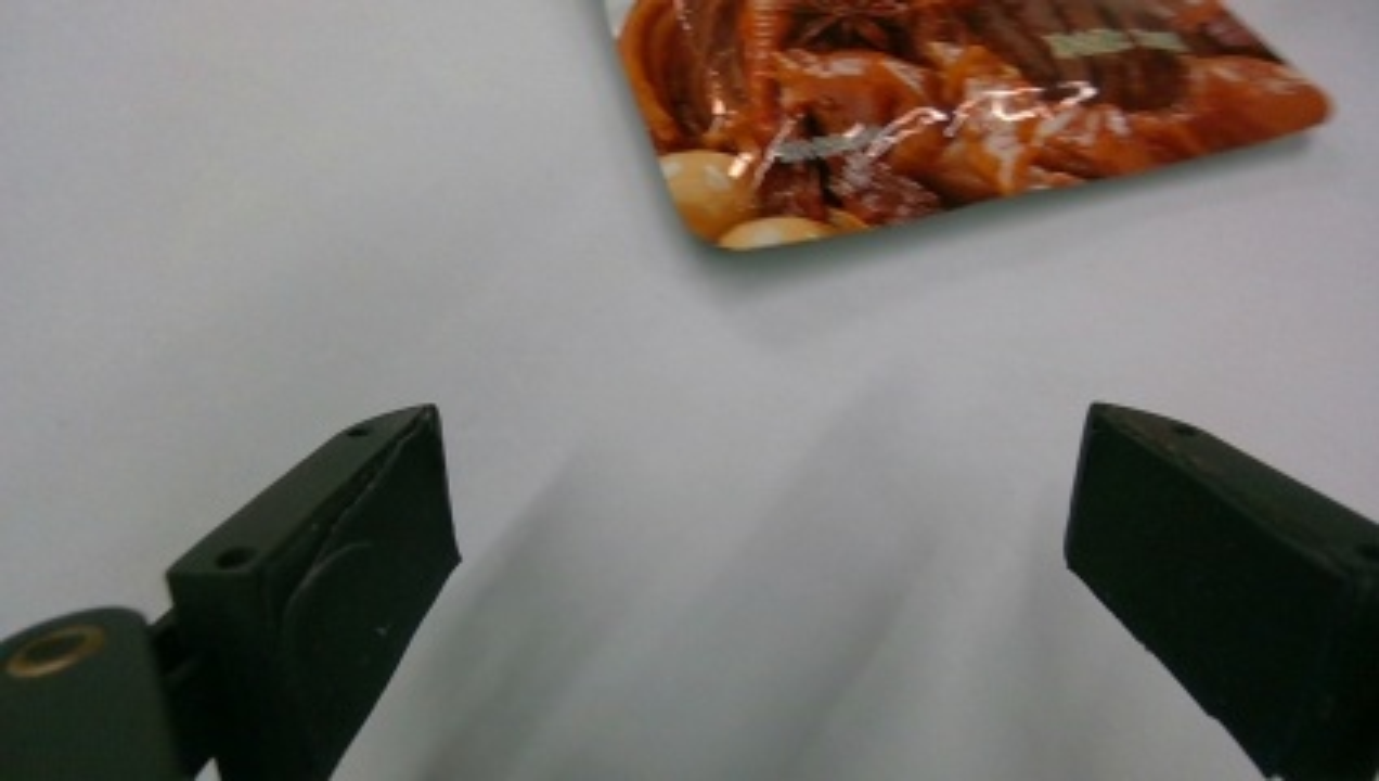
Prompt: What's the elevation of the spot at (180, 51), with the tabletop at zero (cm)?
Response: 0.0

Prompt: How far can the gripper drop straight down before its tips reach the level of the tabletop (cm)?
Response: 2.0

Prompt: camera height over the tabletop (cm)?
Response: 12.6

